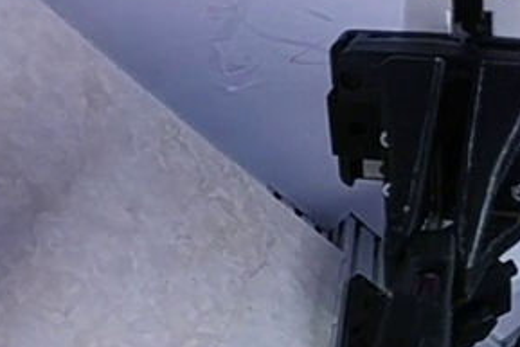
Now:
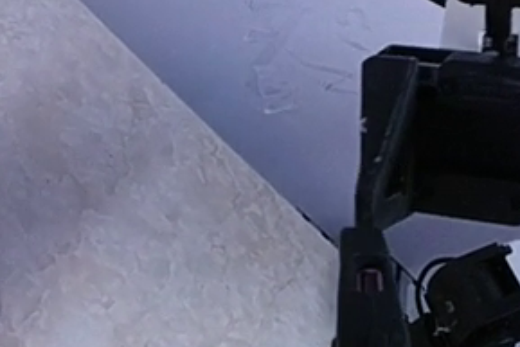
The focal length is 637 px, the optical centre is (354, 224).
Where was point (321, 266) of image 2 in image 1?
[294, 246]
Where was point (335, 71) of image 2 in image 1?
[298, 42]
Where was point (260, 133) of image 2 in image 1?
[225, 112]
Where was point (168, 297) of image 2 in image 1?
[131, 296]
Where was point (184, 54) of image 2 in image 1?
[142, 36]
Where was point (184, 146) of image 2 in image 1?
[144, 133]
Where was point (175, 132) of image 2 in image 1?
[134, 119]
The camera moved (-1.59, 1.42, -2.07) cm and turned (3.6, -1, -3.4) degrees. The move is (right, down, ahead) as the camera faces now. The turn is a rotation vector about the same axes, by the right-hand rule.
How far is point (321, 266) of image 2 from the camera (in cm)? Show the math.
Match in image 1: (294, 246)
Lens distortion: small
With the camera's turn undone = (294, 246) rotated by (-3.6, 1, 3.4) degrees = (303, 283)
Parallax in x = 303 - 321 = -18 px
Pixels from centre = 303 - 354 = -51 px
Depth = (focal length · move right - pixels from centre · move ahead) / parallax = (637 · (-1.59) - (-51) · (-2.07)) / (-18) = (-1012.83 - 105.57) / (-18) = -1118.4 / (-18) = 62.1 cm
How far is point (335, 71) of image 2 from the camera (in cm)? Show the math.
Match in image 1: (298, 42)
Lens distortion: too large to triangulate
Depth by eye ≈ 67.4 cm
